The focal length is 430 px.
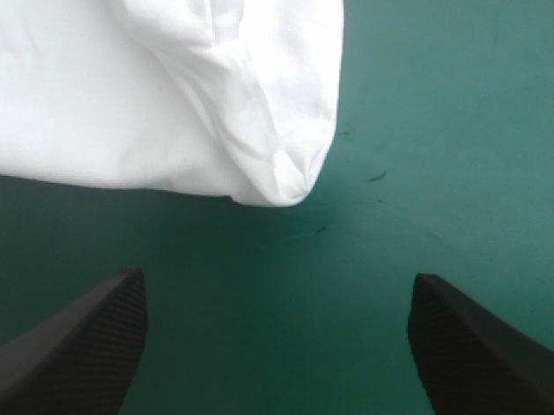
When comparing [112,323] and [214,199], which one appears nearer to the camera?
[112,323]

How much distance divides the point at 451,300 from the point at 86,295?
8.4 centimetres

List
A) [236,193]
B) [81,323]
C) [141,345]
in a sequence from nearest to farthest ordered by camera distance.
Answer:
[81,323], [141,345], [236,193]

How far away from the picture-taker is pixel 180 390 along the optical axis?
0.640 ft

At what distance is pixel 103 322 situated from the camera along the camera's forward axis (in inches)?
3.77

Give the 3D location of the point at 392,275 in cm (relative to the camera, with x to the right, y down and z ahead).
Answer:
(5.1, 3.0, 19.5)

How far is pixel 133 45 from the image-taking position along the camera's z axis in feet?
0.53

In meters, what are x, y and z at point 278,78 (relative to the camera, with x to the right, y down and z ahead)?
(0.001, -0.051, 0.171)

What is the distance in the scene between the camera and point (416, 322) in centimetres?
11.9

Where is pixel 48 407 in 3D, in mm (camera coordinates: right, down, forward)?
(-38, 33, 75)

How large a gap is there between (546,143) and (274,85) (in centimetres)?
12.1

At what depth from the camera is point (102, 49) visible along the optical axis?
0.16m

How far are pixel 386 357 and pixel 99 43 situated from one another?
0.18 m

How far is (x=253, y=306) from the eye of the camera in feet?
0.63

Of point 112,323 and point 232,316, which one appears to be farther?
point 232,316

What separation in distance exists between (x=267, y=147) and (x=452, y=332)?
9.9 centimetres

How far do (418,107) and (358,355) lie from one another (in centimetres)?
11.3

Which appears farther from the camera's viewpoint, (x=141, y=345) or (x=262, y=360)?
(x=262, y=360)

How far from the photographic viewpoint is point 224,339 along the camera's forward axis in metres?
0.19

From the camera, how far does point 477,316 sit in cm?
9.5

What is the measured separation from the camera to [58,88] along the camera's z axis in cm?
16.3

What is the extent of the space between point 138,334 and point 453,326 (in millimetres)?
78

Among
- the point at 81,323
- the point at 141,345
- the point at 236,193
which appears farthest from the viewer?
the point at 236,193
